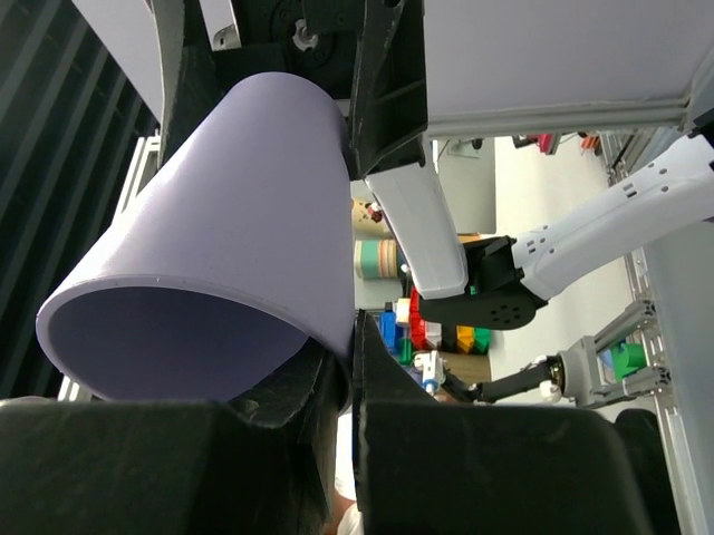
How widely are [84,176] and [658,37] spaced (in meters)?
2.603

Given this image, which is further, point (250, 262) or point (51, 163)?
point (51, 163)

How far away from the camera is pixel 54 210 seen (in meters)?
2.234

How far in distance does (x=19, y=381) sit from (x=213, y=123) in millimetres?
2511

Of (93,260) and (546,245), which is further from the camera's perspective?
(546,245)

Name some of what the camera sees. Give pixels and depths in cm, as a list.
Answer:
- cup [223,245]: 10.1 cm

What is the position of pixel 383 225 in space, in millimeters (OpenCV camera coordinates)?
(114, -253, 2830)

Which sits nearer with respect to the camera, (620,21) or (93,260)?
(93,260)

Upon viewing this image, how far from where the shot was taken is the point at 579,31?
0.584 m

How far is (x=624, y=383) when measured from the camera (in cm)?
84.5

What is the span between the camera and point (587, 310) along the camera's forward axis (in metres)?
1.808

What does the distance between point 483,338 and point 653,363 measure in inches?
60.95

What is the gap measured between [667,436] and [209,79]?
87.0 cm

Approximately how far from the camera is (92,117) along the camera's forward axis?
2.525 metres

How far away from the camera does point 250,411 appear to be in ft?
0.223

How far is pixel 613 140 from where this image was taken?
0.943 m

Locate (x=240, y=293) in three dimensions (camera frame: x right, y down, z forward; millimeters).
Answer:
(-27, 6, 95)

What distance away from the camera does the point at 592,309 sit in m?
1.745
